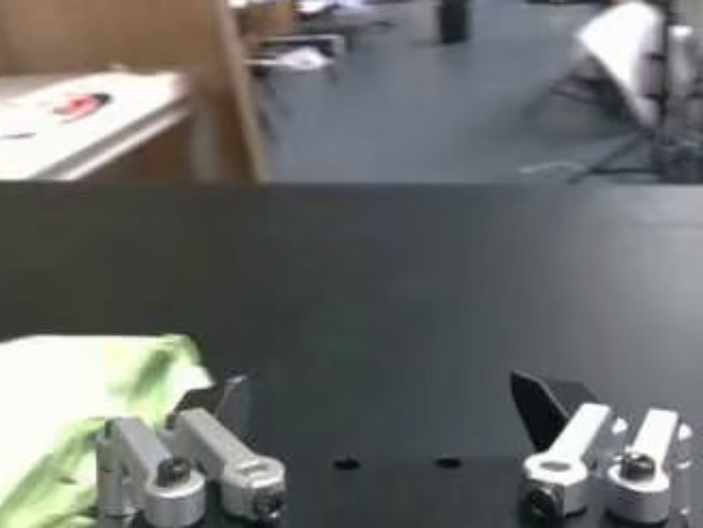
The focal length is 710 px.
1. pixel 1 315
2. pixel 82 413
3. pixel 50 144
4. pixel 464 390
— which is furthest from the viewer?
pixel 50 144

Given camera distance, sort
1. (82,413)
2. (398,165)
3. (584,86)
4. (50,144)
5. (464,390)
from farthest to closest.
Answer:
(584,86) > (398,165) > (50,144) > (464,390) > (82,413)

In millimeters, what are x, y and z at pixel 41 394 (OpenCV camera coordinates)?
(-147, 62, 336)

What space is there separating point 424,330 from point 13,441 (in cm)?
22.8

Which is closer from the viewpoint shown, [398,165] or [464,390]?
[464,390]

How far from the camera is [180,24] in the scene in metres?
1.505

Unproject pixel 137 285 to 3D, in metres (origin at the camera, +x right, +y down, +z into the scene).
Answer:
(-0.159, 0.015, 0.524)

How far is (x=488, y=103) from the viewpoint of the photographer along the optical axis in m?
3.617

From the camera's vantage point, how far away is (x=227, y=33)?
42.88 inches

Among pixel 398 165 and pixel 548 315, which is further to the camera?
pixel 398 165

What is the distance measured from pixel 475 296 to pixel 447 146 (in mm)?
2727

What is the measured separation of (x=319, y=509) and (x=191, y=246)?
1.441 feet

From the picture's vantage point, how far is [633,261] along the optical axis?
0.464 meters

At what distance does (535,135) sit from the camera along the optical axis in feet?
10.119

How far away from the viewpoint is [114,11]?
150.3 centimetres

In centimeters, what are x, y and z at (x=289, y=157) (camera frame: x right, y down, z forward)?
(-29.1, -50.2, 327.9)

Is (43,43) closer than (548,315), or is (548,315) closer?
(548,315)

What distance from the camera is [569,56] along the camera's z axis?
4.258m

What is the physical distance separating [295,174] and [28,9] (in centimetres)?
162.5

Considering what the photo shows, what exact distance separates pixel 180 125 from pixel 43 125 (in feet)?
1.071

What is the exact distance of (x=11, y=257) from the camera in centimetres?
60.1

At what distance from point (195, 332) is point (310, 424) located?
128 millimetres

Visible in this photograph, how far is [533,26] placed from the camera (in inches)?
204.21
